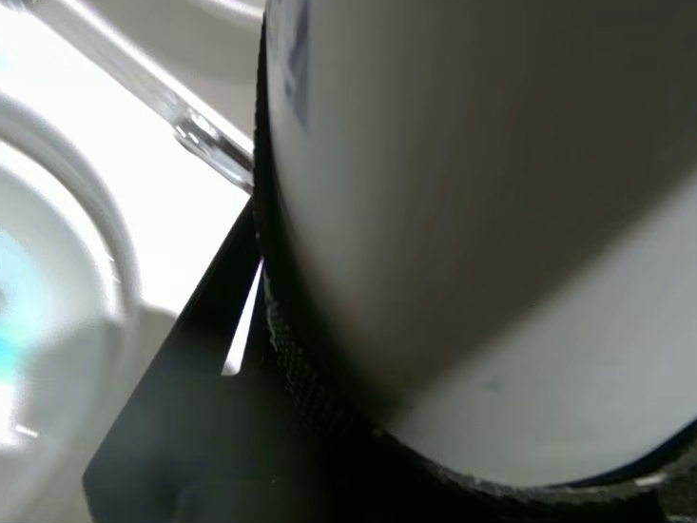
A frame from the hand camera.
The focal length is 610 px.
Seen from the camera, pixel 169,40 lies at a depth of 35 cm.
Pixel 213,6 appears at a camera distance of 32 cm.
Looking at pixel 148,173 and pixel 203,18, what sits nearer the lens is pixel 203,18.
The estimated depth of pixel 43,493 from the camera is 39 cm.
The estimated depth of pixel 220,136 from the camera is 40 cm.
